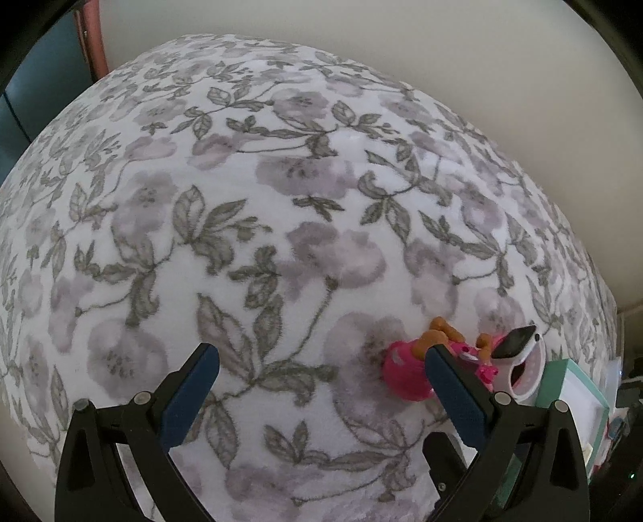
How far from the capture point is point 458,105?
28.0 centimetres

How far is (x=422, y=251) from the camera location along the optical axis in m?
0.177

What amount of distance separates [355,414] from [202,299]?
4.63 inches

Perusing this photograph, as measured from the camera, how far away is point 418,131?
234 millimetres

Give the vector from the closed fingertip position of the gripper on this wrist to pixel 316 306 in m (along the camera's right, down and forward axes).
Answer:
(-0.002, -0.016, 0.020)

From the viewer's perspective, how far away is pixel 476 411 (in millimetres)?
61

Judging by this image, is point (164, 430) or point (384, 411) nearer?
point (164, 430)

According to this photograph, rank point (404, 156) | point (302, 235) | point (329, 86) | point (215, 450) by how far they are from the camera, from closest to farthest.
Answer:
point (215, 450), point (302, 235), point (404, 156), point (329, 86)

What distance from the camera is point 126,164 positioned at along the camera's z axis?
0.163 m

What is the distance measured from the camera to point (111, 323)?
12.2 cm

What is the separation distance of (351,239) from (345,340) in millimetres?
69

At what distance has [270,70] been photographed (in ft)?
0.798

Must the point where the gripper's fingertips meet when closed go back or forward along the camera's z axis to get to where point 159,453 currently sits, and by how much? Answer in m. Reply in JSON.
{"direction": "back", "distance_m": 0.089}

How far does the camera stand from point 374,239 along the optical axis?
17.3 cm

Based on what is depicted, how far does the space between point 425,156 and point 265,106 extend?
17.4 centimetres

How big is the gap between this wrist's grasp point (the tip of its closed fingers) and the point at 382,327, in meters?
0.046

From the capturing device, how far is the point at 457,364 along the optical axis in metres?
0.086

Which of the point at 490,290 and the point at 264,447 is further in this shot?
the point at 490,290

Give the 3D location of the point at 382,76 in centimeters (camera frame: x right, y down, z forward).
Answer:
(9.5, -30.7, 27.8)

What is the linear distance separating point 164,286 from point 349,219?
0.448ft

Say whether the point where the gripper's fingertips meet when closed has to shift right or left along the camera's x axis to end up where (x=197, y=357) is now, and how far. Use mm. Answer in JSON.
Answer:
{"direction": "left", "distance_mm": 51}

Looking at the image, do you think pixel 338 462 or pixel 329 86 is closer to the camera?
pixel 338 462

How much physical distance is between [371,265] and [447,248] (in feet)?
0.240

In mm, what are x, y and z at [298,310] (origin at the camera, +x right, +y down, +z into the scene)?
(-13, 21, 149)

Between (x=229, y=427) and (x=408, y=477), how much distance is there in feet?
0.411

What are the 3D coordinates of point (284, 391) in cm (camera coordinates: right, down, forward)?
(-2.1, 6.7, 13.1)

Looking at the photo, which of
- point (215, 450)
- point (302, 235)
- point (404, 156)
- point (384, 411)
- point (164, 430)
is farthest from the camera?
point (404, 156)
